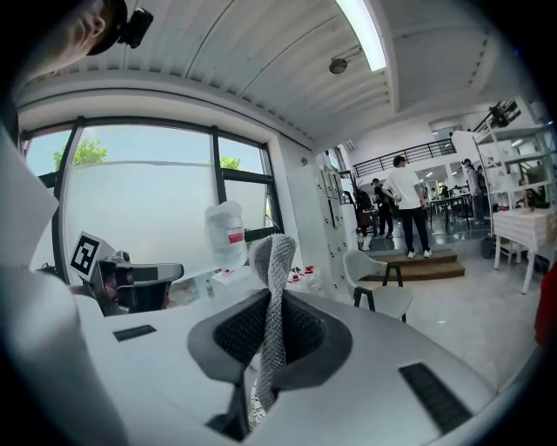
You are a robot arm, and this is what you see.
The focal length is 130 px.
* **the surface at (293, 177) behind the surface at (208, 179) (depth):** 0.41 m.
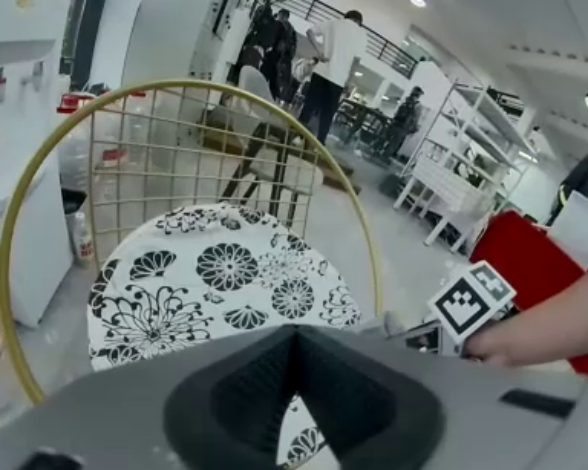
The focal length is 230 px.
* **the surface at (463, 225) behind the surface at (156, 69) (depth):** 1.41 m.
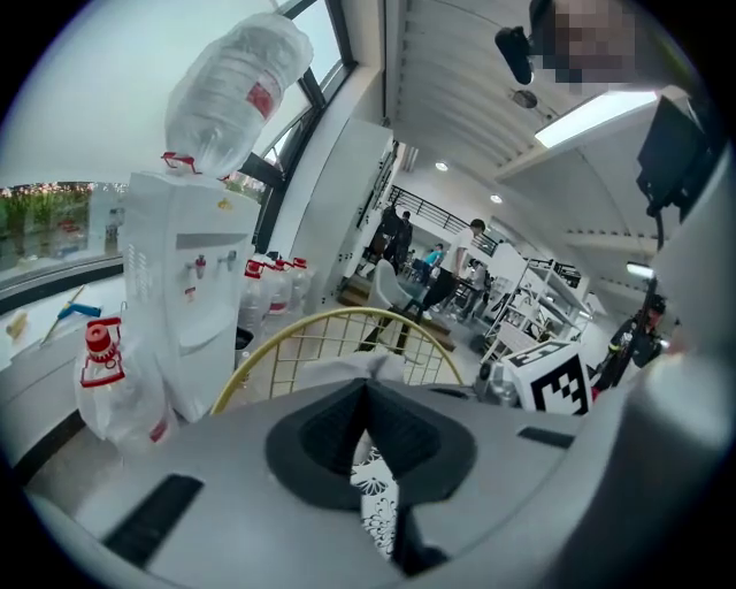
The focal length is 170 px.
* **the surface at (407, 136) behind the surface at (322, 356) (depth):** 0.85 m.
